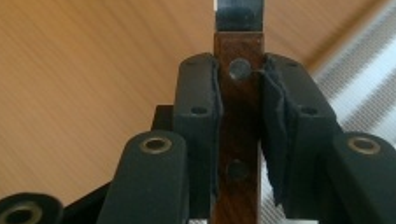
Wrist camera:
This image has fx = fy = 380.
<question>Estimate the true distance between the wooden handle seen at [237, 156] and the spot at [242, 81]. I need it in cm. A rough figure will do. Reply in plain English.</question>
<answer>~2 cm</answer>
<question>Work out how far the wooden handle seen at [237, 156] is from the camera's viewpoint. I need it in cm. A rough figure will do. Reply in plain English.</question>
<answer>10 cm, roughly.</answer>
<question>Estimate the distance from the camera to the spot at [181, 144]. I need it in cm. A rough figure will do. Reply in plain English.</question>
<answer>Close to 7 cm.</answer>
<question>How much distance separates the camera from the spot at [155, 70] (cm)? A rough figure will do. Reply in plain English.</question>
<answer>The depth is 19 cm.</answer>
<question>Which of these two is further from the camera: the spot at [301, 4], the spot at [216, 53]? Reply in plain English.</question>
<answer>The farther one is the spot at [301, 4].</answer>
<question>Of the spot at [356, 163] and the spot at [242, 81], which lies nearer to the camera? Reply in plain English.</question>
<answer>Should be the spot at [356, 163].</answer>
